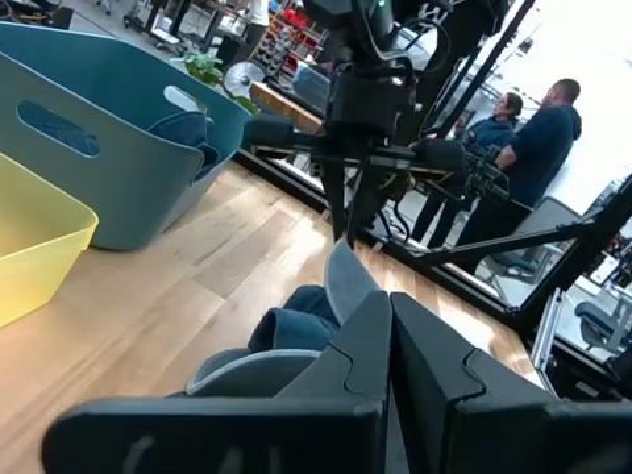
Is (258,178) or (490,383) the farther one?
(258,178)

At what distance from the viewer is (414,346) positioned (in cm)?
7.7

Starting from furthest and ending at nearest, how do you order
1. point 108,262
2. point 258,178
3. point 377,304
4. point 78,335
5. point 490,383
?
point 258,178, point 108,262, point 78,335, point 377,304, point 490,383

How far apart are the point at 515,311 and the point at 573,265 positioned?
13.0 cm

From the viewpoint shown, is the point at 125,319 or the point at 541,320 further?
the point at 541,320

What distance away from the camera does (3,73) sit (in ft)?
1.058

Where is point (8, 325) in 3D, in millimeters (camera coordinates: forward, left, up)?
(262, 177, -52)

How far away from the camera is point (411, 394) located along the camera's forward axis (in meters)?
0.080

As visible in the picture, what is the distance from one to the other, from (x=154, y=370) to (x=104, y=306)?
0.206 ft

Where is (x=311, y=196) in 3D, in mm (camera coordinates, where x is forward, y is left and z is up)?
(697, 6, 65)

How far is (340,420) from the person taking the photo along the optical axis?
35 mm

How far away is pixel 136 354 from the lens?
0.287 metres

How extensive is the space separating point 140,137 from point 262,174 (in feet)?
1.214

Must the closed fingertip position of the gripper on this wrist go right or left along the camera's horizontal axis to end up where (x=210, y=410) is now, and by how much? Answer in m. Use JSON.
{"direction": "left", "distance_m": 0.029}

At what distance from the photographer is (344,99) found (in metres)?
0.342

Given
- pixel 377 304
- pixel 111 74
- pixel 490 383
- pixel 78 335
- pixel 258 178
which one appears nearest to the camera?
pixel 490 383

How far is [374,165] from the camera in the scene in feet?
1.174

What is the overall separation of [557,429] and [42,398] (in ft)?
0.881

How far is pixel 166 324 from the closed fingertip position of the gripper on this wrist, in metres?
0.253

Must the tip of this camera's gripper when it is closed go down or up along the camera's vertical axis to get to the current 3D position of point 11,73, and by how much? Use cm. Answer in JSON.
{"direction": "up", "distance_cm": 13.6}

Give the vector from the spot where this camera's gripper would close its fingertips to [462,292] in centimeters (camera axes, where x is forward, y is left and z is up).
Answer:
(59.9, -23.0, -7.5)

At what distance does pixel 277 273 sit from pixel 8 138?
0.818 feet

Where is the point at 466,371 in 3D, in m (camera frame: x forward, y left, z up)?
(0.064, -0.023, -0.021)

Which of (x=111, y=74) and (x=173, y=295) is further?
(x=111, y=74)

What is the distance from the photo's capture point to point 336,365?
0.221 ft

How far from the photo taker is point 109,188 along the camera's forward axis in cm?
36.3
